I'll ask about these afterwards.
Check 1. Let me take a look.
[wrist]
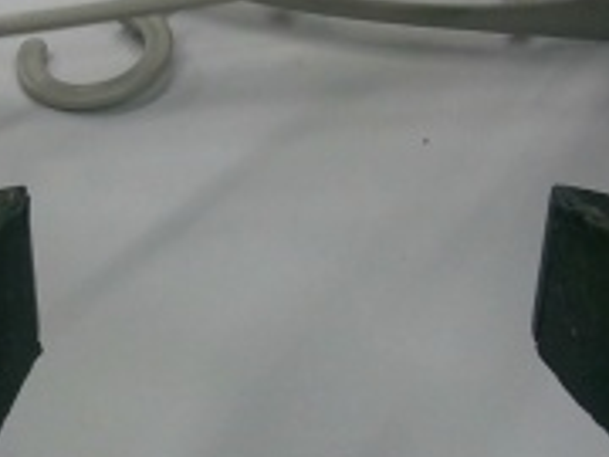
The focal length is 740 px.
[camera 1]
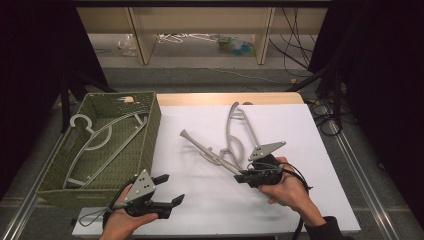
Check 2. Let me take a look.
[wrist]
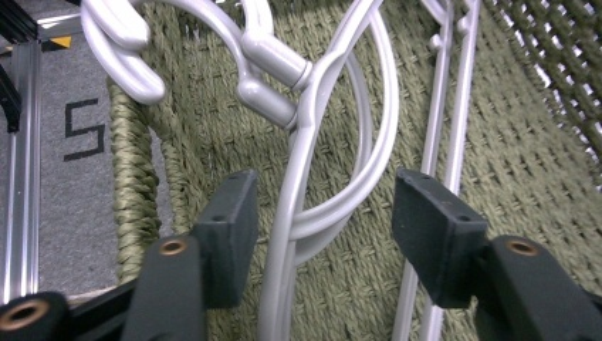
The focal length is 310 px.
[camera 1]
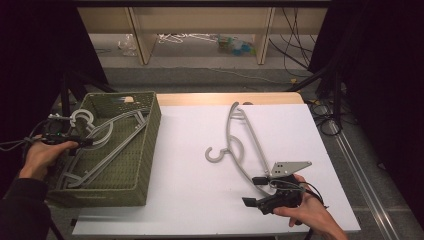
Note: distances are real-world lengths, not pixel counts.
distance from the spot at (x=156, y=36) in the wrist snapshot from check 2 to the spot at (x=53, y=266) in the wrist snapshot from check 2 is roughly 0.878 m
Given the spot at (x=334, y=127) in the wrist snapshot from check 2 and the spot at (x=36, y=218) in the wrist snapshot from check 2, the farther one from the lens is the spot at (x=36, y=218) in the wrist snapshot from check 2.
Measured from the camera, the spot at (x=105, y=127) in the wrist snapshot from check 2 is 0.886 m away.
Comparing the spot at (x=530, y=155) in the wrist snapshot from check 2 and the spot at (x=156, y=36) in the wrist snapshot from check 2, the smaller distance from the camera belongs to the spot at (x=156, y=36) in the wrist snapshot from check 2.
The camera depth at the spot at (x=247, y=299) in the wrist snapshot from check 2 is 0.174 m.
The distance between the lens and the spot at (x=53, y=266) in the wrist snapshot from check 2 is 0.761 m.
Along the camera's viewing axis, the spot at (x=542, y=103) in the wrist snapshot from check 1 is 0.313 m out.
